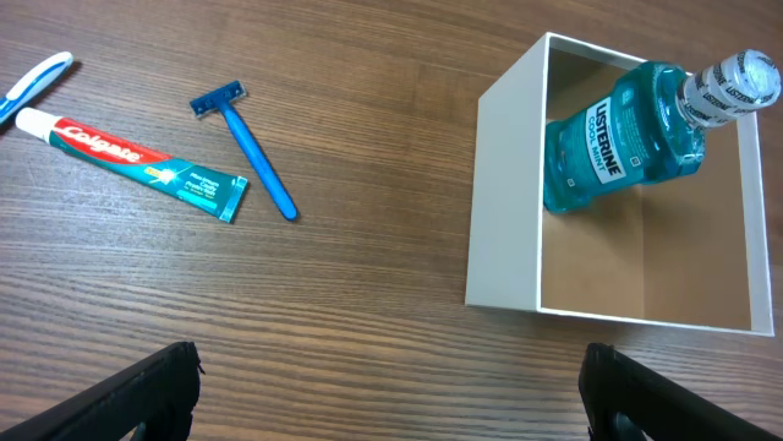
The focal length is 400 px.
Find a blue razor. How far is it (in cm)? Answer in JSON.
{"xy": [215, 102], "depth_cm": 29.4}
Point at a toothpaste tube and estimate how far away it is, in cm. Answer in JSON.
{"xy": [204, 188], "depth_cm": 28.1}
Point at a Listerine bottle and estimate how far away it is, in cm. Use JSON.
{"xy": [629, 142], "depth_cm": 24.9}
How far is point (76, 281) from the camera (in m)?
0.262
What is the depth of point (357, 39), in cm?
34.3
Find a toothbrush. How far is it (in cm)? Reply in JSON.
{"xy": [37, 80], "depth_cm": 26.9}
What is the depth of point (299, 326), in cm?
29.2
